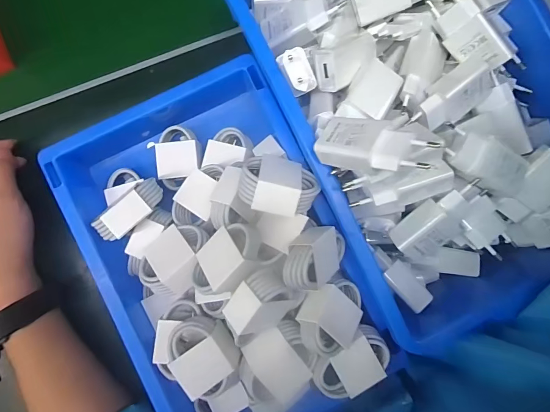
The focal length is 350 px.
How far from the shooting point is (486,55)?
286 millimetres

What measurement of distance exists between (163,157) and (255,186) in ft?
0.395

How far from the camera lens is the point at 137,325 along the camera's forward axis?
0.315 metres

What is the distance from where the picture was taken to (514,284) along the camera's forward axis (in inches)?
12.47

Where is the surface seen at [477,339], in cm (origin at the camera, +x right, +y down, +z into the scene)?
(15.6, 10.2, 27.5)

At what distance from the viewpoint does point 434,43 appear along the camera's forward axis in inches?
11.81

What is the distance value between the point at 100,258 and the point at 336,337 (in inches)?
8.17

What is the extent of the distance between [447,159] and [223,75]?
0.671ft

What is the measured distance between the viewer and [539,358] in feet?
0.737

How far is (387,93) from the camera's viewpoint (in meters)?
0.283

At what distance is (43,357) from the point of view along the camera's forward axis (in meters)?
0.336

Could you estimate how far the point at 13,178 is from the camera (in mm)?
336

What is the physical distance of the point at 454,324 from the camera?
297 mm

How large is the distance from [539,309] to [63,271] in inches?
16.53

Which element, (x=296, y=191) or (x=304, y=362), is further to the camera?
(x=304, y=362)

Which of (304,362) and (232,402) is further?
(232,402)

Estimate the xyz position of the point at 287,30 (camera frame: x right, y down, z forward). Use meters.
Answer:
(0.011, -0.158, 0.304)

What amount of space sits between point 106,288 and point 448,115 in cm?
32.5

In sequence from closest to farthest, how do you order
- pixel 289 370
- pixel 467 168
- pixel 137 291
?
pixel 467 168 → pixel 289 370 → pixel 137 291

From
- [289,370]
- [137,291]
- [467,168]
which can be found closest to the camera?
[467,168]

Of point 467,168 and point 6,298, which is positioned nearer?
point 467,168

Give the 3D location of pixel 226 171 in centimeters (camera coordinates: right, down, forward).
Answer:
(-4.2, -3.1, 30.8)

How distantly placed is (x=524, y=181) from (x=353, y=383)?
218mm
